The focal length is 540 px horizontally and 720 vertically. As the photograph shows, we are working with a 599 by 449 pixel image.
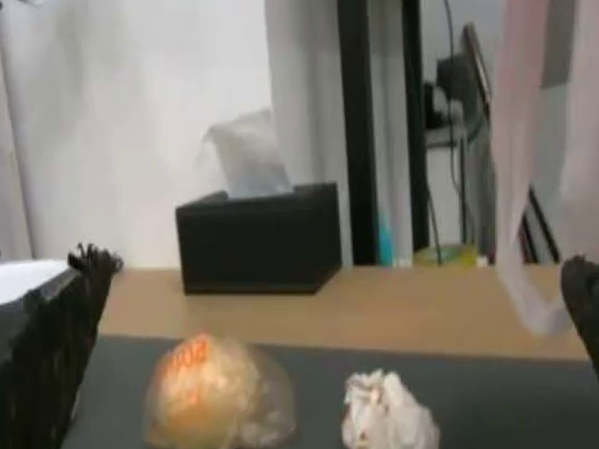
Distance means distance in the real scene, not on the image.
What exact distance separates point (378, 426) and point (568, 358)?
20.2 centimetres

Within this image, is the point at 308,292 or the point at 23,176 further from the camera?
the point at 23,176

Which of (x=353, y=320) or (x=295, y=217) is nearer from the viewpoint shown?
(x=353, y=320)

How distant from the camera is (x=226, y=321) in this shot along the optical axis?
638 millimetres

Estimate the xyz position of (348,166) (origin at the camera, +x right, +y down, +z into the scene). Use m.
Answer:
(0.083, -0.072, 0.910)

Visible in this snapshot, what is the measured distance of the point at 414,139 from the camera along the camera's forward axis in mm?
1407

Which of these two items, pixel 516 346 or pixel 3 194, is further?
pixel 3 194

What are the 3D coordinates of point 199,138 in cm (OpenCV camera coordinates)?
(-16.2, -10.3, 87.1)

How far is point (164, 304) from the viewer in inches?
29.03

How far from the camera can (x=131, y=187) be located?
0.933 metres

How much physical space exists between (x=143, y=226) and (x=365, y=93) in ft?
1.372

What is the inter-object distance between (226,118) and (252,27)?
11.0 cm

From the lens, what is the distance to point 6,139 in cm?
98.2

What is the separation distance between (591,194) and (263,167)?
60.5 centimetres

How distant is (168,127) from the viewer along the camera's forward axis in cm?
88.9

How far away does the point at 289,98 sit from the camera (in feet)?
2.881

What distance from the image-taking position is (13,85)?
0.999 metres

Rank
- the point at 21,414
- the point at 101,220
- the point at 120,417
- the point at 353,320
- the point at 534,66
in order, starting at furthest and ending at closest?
the point at 101,220 > the point at 353,320 > the point at 120,417 > the point at 534,66 > the point at 21,414

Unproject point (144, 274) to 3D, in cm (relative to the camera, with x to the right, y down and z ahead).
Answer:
(-26.1, 6.5, 89.3)

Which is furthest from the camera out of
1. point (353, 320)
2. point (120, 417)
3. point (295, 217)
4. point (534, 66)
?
point (295, 217)

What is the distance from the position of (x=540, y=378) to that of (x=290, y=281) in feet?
1.134

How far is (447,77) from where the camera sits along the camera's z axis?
2.432 meters

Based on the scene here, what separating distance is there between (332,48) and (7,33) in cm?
60.3
